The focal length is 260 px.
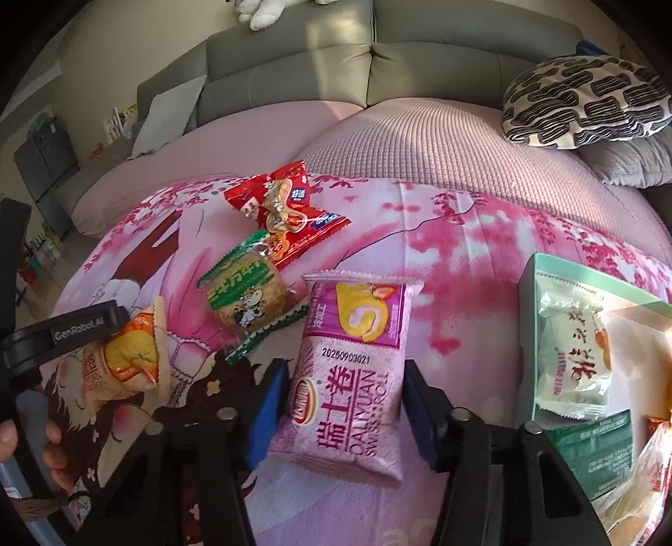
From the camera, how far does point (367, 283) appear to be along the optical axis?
0.117 meters

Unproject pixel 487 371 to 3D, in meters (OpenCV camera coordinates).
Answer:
(0.078, 0.040, 0.118)

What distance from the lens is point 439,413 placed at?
2.97 inches

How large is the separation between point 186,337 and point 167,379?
0.035m

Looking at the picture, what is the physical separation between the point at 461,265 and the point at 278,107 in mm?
759

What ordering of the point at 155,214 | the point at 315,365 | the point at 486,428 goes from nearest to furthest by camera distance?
1. the point at 486,428
2. the point at 315,365
3. the point at 155,214

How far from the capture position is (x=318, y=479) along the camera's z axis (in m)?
0.098

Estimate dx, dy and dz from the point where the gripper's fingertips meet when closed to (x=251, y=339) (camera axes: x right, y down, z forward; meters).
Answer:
(-0.054, -0.011, 0.016)

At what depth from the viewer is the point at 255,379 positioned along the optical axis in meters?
0.133

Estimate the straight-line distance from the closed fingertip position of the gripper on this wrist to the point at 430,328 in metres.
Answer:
0.054

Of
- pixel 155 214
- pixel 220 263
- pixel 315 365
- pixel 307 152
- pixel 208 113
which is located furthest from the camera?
pixel 208 113

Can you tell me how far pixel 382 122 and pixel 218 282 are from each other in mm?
368

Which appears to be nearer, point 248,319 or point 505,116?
point 248,319

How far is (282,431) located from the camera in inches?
3.58

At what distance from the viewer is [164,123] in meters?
0.732

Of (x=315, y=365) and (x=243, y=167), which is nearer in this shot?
(x=315, y=365)

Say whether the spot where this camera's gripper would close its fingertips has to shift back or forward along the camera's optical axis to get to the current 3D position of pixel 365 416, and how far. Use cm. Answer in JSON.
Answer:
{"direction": "back", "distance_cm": 3.9}

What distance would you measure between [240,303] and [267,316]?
0.063ft

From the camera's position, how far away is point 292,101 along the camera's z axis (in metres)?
0.662

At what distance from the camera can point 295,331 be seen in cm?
14.8

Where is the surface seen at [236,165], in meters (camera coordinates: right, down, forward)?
(-0.180, -0.228, 0.380)

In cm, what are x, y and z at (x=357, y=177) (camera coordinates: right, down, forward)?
(1.8, -12.8, 25.8)

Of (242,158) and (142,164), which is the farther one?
(142,164)

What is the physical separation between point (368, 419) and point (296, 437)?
0.029 metres

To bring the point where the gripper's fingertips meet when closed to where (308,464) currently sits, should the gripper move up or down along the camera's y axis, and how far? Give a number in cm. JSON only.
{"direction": "down", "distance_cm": 3.1}

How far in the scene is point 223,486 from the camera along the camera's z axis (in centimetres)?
4.5
